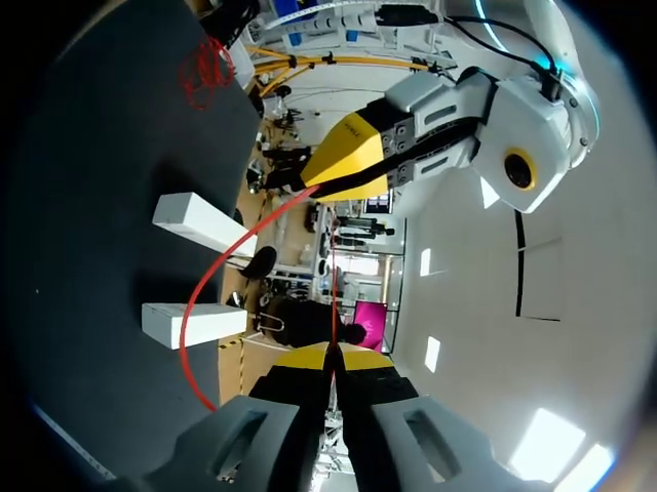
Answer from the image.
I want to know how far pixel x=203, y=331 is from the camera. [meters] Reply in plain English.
It's about 0.37 metres away.
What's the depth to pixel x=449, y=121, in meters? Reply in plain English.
Depth: 0.10 metres.
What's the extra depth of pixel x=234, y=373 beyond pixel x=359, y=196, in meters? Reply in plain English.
Around 1.73 metres, I think.
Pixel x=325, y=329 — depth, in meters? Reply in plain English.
Somewhere near 1.58 metres.
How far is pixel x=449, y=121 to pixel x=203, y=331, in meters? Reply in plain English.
Around 0.50 metres, point to point.
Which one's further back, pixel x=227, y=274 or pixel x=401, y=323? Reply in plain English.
Pixel x=401, y=323 is further.
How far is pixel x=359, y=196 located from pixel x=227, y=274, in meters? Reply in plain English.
roughly 1.94 metres
